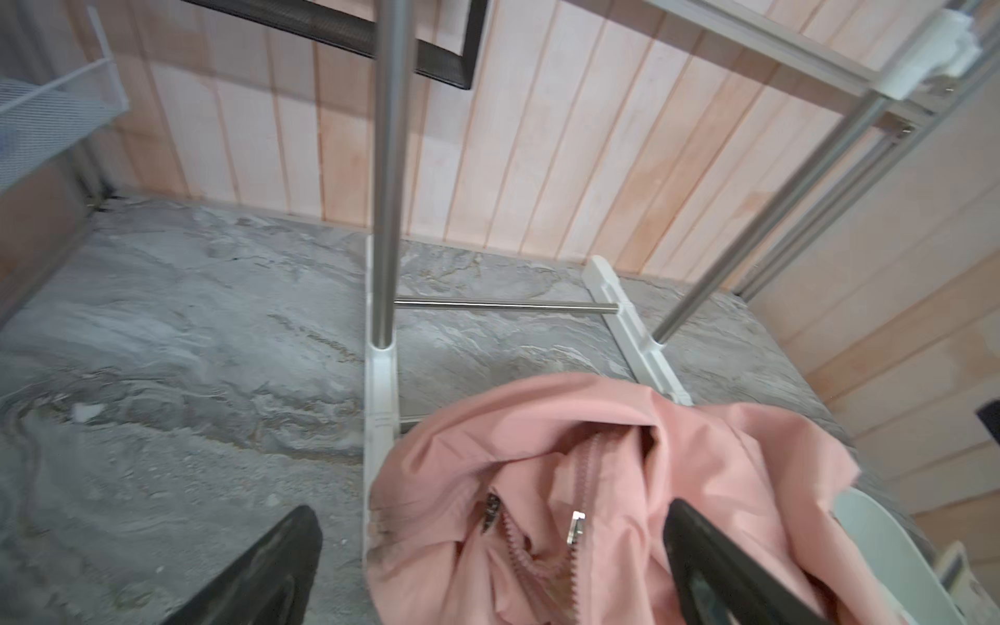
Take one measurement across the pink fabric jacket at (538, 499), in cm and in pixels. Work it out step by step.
Real span: about 26.9 cm
Edge pixels: (370, 499), (833, 499)
Span in the image = 833 - 370 = 463 px
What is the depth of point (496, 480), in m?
0.230
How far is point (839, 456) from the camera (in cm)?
21.1
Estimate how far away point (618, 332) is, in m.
0.539
